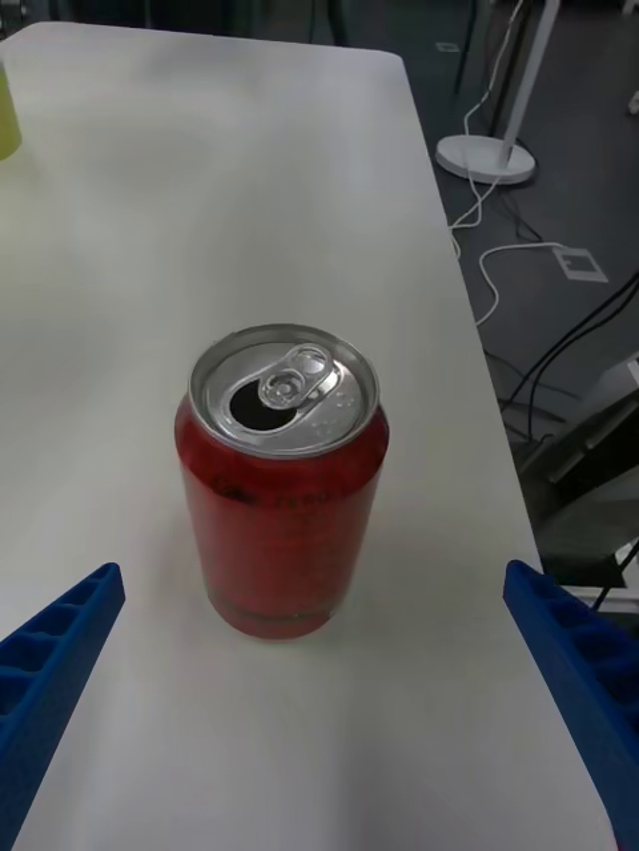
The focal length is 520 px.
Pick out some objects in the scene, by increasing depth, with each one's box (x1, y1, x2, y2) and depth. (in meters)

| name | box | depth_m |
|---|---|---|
| red soda can | [176, 324, 389, 638] | 0.144 |
| white floor socket | [552, 247, 610, 283] | 1.985 |
| white cable | [449, 0, 526, 259] | 2.232 |
| white round stand base | [435, 136, 535, 185] | 2.473 |
| white floor socket | [435, 43, 461, 53] | 3.851 |

